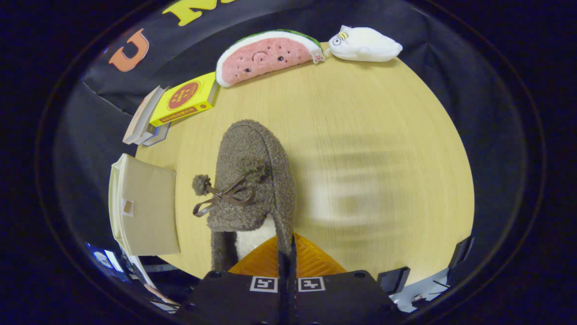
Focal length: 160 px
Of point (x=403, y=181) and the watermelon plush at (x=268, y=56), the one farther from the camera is the watermelon plush at (x=268, y=56).
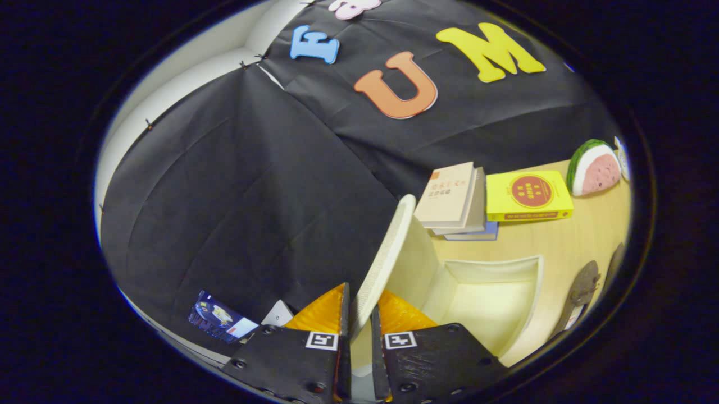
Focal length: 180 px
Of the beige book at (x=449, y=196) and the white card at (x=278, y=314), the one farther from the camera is the white card.
